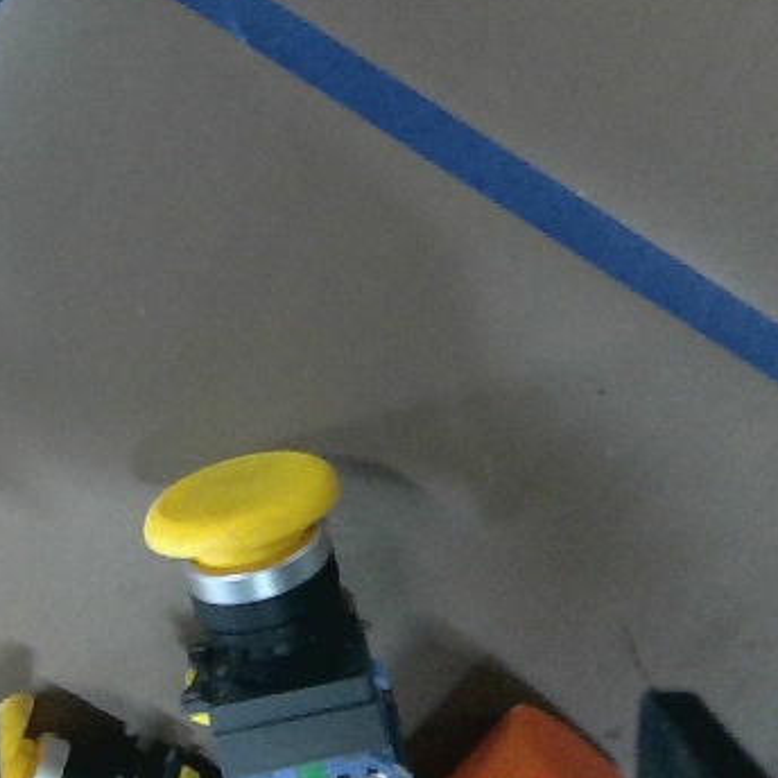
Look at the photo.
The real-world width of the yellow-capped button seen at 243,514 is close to 2 centimeters.
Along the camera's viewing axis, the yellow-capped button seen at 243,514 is 19 centimeters out.
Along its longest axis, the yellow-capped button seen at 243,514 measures 4 centimeters.
